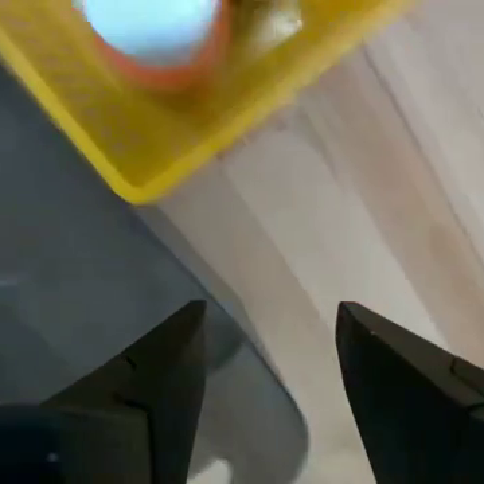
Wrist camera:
The axial distance from the jaws to the small yellow basket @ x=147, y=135 is 7.5 cm.
To face the small yellow basket head-on, the arm should shift in its camera frame up.
The lateral move that lines the hand up with the small yellow basket is 4.4 cm to the left.
